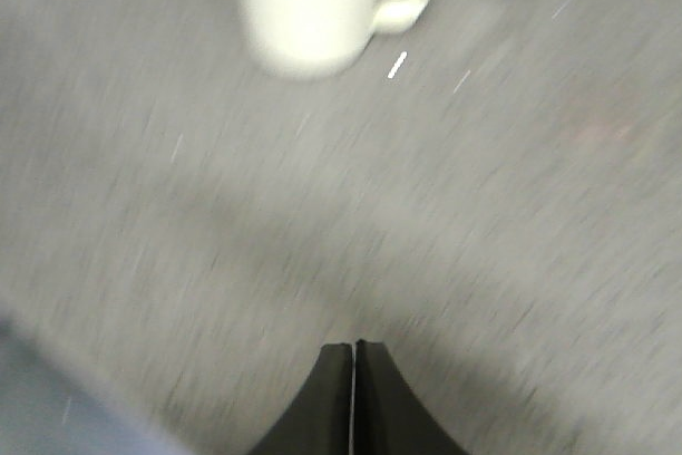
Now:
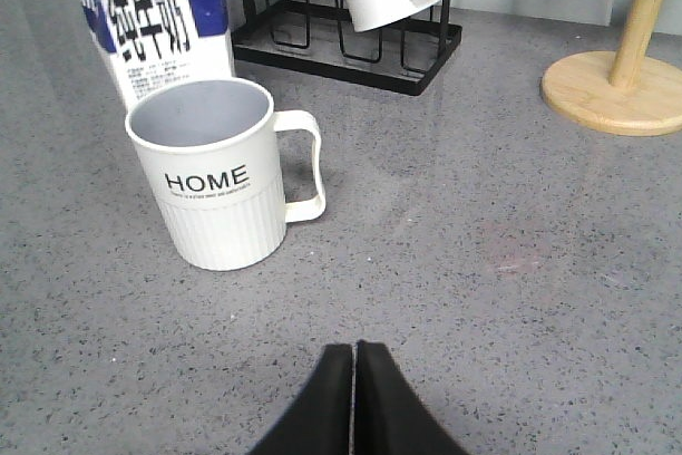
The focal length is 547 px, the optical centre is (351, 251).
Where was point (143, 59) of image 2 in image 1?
out of view
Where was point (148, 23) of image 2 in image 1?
out of view
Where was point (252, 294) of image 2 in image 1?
[319, 116]
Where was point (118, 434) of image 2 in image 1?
[174, 234]
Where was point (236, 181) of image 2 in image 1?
out of view
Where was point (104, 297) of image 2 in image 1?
[161, 95]
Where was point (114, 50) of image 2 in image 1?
out of view
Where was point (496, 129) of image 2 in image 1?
out of view
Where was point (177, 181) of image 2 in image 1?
out of view
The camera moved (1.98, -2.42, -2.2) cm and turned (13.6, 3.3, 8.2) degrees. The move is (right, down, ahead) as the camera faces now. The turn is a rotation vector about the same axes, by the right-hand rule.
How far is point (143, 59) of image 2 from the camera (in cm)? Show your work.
In image 1: out of view, so can't triangulate
Depth by eye ≈ 36.7 cm
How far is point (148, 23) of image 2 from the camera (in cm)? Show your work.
In image 1: out of view, so can't triangulate
Depth by eye ≈ 35.8 cm
